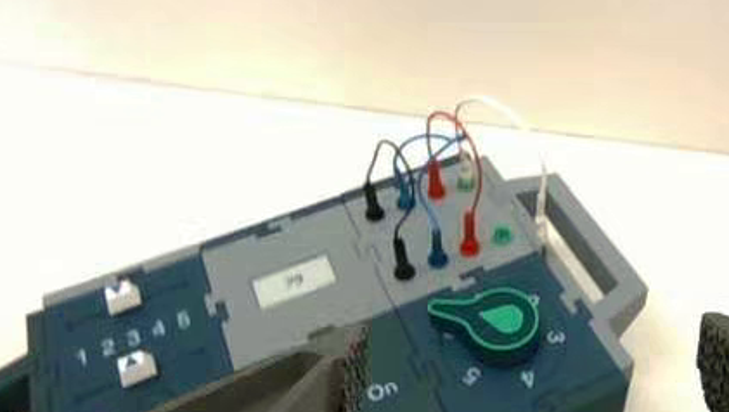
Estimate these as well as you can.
For this image, determine the depth of the spot at (688, 71). Round it.
=> The spot at (688, 71) sits about 57 centimeters away.
Check which of the spot at (523, 300) and the spot at (387, 218) is farther from the camera.
=> The spot at (387, 218) is further away.
does the spot at (589, 103) sit closer to the lens than the green knob at (497, 322) does
=> No.
I'd like the distance from the camera to the spot at (277, 262). Round it.
=> The camera is 49 centimeters from the spot at (277, 262).
I'm wondering how far the green knob at (497, 322) is from the spot at (277, 262). Round it.
=> Just about 16 centimeters.
Between the spot at (688, 71) and the spot at (387, 218), what's the distance? Round it.
=> Somewhere around 28 centimeters.
